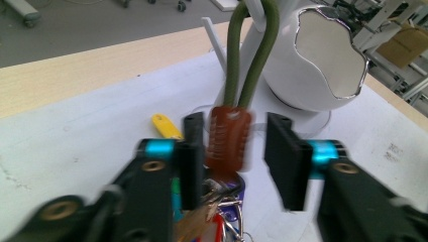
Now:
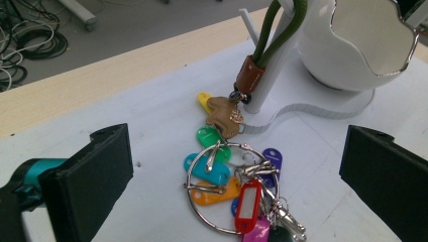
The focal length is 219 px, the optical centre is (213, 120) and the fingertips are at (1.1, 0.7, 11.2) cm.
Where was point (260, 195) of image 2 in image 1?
[221, 230]
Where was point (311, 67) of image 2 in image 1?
[273, 84]
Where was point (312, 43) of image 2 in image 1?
[275, 61]
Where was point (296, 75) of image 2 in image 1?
[258, 92]
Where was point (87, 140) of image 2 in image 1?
out of view
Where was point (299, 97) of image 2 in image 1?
[261, 115]
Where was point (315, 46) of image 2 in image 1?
[279, 65]
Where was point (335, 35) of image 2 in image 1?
[299, 55]
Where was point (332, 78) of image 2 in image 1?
[294, 97]
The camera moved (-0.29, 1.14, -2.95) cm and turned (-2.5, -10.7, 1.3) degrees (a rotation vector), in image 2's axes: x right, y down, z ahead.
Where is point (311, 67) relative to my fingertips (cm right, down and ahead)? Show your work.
In image 1: (273, 84)
Lens distortion: small
Corrected for the turn = (273, 84) rotated by (2.5, 10.7, -1.3) degrees = (320, 69)
Disparity in x = 320 - 311 = 9 px, too small to triangulate
Depth ≈ 27.7 cm
Right of the camera = (x - centre x) × depth / focal length = (311 - 213) × 27.7 / 219 = 12.4 cm
Down from the camera = (y - centre y) × depth / focal length = (67 - 120) × 27.7 / 219 = -6.7 cm
Offset = (right, down, depth) - fingertips = (12.4, -6.7, 27.7) - (1.1, 0.7, 11.2) = (11.3, -7.4, 16.5) cm
Between the fingers? no
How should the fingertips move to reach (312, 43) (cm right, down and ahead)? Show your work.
In image 1: (275, 61)
Lens distortion: small, but there's too little parallax to triangulate reliably
Depth ≈ 25.7 cm
Right of the camera = (x - centre x) × depth / focal length = (312 - 213) × 25.7 / 219 = 11.6 cm
Down from the camera = (y - centre y) × depth / focal length = (43 - 120) × 25.7 / 219 = -9.0 cm
Offset = (right, down, depth) - fingertips = (11.6, -9.0, 25.7) - (1.1, 0.7, 11.2) = (10.5, -9.7, 14.5) cm
Between the fingers? no
